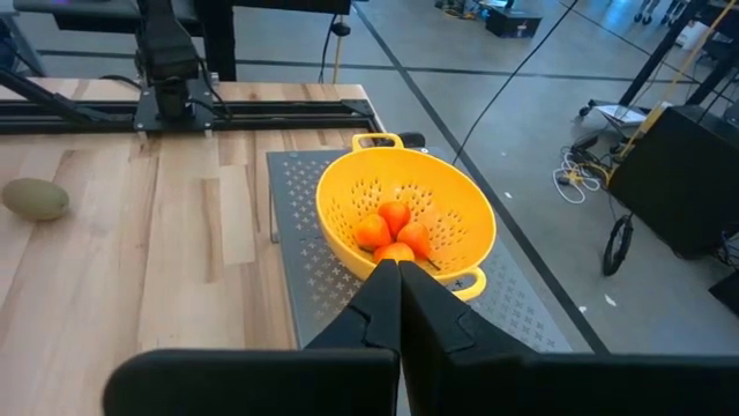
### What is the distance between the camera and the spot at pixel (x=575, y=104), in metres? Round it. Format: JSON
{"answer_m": 3.16}

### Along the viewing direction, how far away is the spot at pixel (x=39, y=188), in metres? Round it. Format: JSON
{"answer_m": 0.48}

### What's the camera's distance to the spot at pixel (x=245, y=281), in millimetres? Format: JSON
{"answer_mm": 491}

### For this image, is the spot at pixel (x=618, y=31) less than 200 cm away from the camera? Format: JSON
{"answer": false}

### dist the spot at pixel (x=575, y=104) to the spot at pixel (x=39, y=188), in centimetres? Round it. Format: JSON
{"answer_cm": 358}

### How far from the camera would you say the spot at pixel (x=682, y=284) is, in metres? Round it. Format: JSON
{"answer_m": 1.85}

